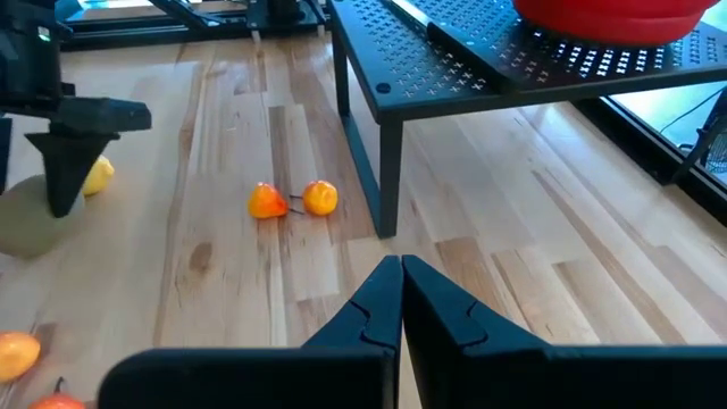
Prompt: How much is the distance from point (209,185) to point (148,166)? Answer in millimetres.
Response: Roughly 79 millimeters in a straight line.

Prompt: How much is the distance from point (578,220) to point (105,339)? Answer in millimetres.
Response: Roughly 403 millimeters in a straight line.

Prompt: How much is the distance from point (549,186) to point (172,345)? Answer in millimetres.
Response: Roughly 364 millimeters in a straight line.

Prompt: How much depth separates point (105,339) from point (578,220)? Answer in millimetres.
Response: 85 millimeters.

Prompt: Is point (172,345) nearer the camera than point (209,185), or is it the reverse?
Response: That would be point (172,345).

